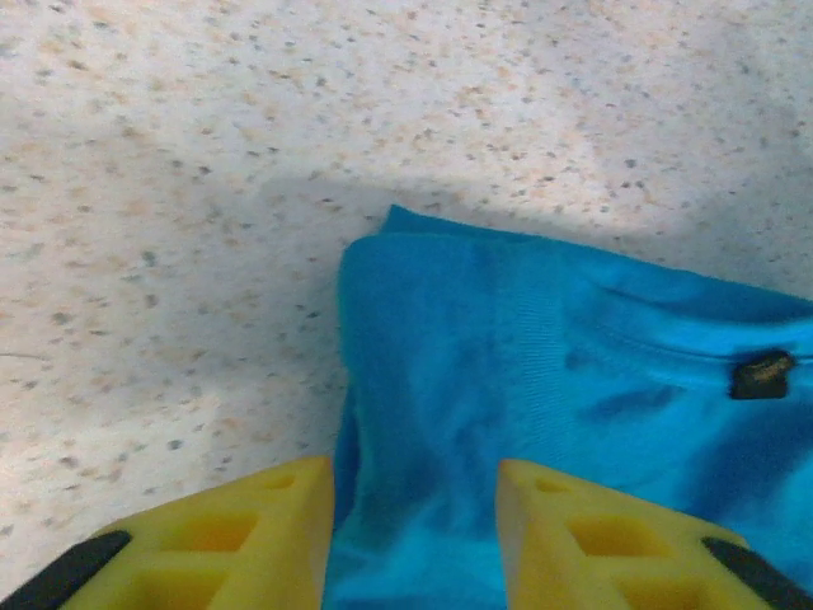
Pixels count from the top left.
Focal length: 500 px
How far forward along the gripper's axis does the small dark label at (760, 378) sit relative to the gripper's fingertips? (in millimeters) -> 56
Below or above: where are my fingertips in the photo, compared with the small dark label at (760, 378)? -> below
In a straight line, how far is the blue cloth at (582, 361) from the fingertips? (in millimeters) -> 73
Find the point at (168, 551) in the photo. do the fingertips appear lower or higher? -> higher
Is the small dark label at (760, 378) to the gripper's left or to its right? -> right
